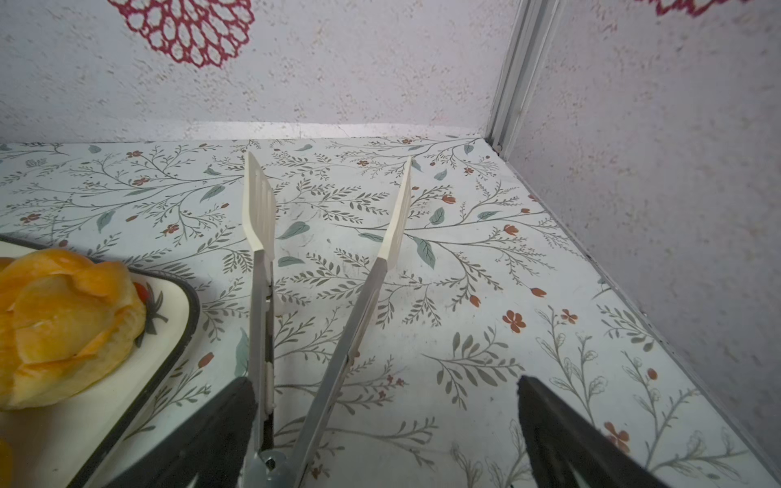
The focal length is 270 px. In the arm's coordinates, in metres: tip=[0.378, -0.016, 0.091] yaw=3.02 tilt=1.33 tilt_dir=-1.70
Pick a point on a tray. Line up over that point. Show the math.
Tray: pixel (82, 419)
Going straight down, the gripper lands at: (381, 458)
Offset right in the picture ≈ -0.165 m
Offset up in the picture ≈ 0.016 m
Picture right, in the arm's axes = (cos(yaw), sin(yaw)) = (cos(3.02), sin(3.02)) = (-0.993, 0.121)
Picture up, in the arm's axes = (-sin(yaw), cos(yaw)) = (-0.121, -0.993)
Move = offset right × picture right + offset up × picture up = -0.165 × (-0.993, 0.121) + 0.016 × (-0.121, -0.993) = (0.162, -0.036) m
New position = tip + move = (0.378, -0.016) + (0.162, -0.036) = (0.540, -0.052) m
Distance to move = √(0.162² + (-0.036)²) = 0.166 m
Lined up before the move (within 0.02 m)? 0.166 ≥ 0.02, so no
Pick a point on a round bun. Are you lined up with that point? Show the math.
Round bun: pixel (71, 307)
Going straight down, the gripper lands at: (381, 458)
Offset right in the picture ≈ -0.169 m
Offset up in the picture ≈ 0.052 m
Picture right, in the arm's axes = (cos(yaw), sin(yaw)) = (cos(3.02), sin(3.02)) = (-0.993, 0.121)
Picture up, in the arm's axes = (-sin(yaw), cos(yaw)) = (-0.121, -0.993)
Move = offset right × picture right + offset up × picture up = -0.169 × (-0.993, 0.121) + 0.052 × (-0.121, -0.993) = (0.162, -0.072) m
New position = tip + move = (0.378, -0.016) + (0.162, -0.072) = (0.540, -0.088) m
Distance to move = √(0.162² + (-0.072)²) = 0.177 m
Lined up (within 0.02 m)? 0.177 ≥ 0.02, so no
